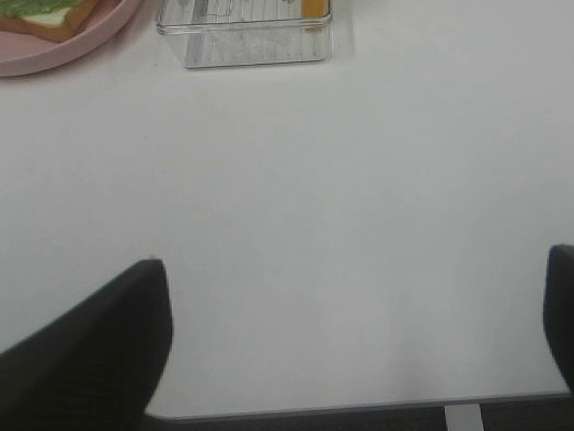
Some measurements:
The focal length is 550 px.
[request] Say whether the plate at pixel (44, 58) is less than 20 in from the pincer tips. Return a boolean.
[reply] true
